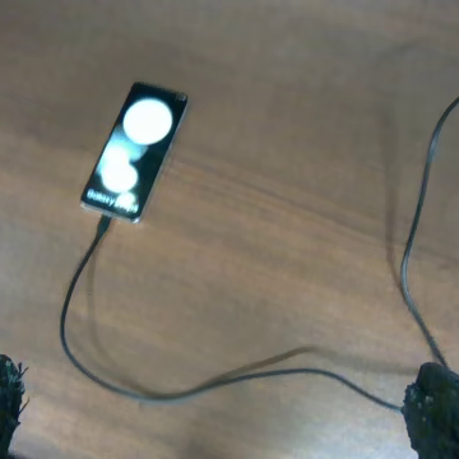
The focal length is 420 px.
- depth of the phone: 0.48 meters
- the phone breadth: 0.07 meters
